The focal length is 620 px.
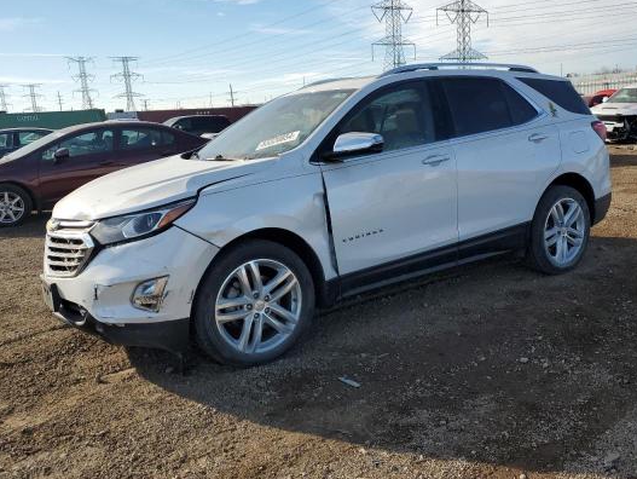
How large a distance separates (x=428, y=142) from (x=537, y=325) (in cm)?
153

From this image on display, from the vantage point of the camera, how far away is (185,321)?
3626 millimetres

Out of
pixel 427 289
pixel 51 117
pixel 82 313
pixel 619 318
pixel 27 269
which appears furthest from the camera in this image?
pixel 51 117

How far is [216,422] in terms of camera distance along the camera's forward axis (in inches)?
131

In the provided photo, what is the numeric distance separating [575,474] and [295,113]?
3074 mm

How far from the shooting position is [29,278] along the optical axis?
641 cm

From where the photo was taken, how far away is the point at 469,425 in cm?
318

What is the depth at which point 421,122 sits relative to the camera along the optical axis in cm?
465

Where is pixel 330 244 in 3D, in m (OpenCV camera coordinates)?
(0.08, 0.04, 4.09)

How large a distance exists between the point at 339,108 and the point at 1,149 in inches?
469

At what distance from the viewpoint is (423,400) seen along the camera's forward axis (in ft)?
11.3

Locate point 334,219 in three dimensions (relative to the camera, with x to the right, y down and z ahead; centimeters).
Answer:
(10, -13, 408)

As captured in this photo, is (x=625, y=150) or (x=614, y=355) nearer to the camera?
(x=614, y=355)

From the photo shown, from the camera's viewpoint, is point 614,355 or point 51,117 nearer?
point 614,355

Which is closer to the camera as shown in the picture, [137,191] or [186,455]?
[186,455]

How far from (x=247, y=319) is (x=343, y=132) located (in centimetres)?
143

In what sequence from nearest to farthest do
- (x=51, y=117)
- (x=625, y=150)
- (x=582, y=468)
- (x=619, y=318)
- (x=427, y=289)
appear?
(x=582, y=468) < (x=619, y=318) < (x=427, y=289) < (x=625, y=150) < (x=51, y=117)

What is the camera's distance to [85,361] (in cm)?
418

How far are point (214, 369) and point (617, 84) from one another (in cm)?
6018

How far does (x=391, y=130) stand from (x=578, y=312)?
1930 millimetres

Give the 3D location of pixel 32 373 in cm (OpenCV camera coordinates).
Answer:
(-184, 86, 405)

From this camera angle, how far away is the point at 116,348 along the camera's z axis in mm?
4353

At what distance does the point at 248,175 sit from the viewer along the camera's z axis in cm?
386
